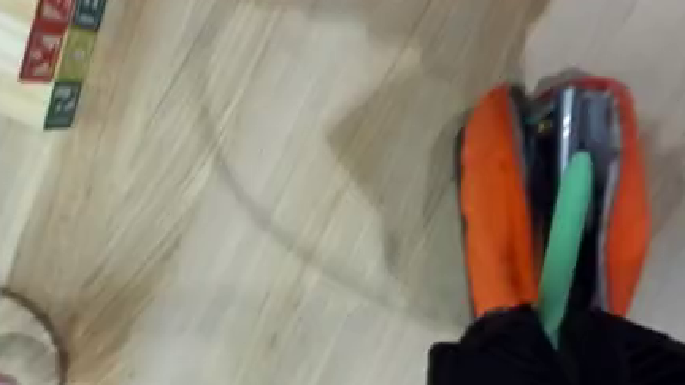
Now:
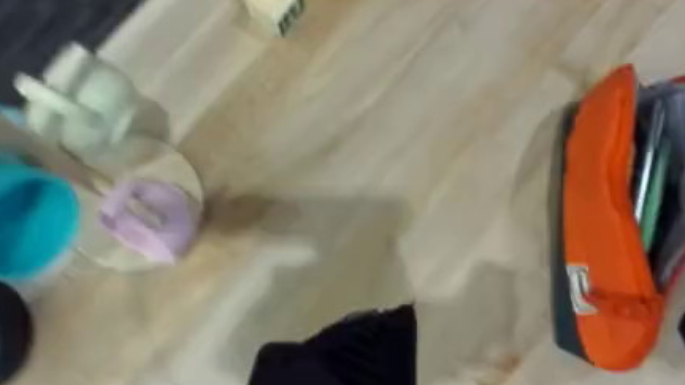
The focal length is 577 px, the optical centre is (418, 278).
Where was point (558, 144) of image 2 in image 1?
[454, 179]
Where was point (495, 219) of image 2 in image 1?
[390, 288]
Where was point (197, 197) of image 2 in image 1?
[44, 341]
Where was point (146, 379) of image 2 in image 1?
out of view
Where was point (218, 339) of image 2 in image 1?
out of view
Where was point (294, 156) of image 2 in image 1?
[134, 267]
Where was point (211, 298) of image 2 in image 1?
out of view
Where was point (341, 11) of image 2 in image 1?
[131, 73]
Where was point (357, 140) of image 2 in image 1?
[200, 232]
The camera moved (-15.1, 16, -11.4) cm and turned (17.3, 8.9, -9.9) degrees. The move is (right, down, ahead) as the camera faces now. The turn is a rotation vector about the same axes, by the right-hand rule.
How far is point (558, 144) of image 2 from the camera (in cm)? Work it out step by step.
Same point in image 1: (454, 179)
Lens distortion: small
With the camera's turn undone = (454, 179) rotated by (-17.3, -8.9, 9.9) degrees = (365, 354)
Parallax in y = 354 − 144 = 210 px
Pixels from centre = 354 − 278 = 76 px
Depth = (focal length × move down − pixels from centre × move ahead) / parallax = (577 × 16 − 76 × (-11.4)) / 210 = (9232 − (-866.4)) / 210 = 10098.4 / 210 = 48.1 cm
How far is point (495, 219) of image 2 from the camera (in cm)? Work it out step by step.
Same point in image 1: (390, 288)
Lens distortion: small
With the camera's turn undone = (390, 288) rotated by (-17.3, -8.9, 9.9) degrees = (277, 457)
Parallax in y = 457 − 219 = 238 px
Pixels from centre = 457 − 278 = 179 px
Depth = (focal length × move down − pixels from centre × move ahead) / parallax = (577 × 16 − 179 × (-11.4)) / 238 = (9232 − (-2040.6)) / 238 = 11272.6 / 238 = 47.4 cm
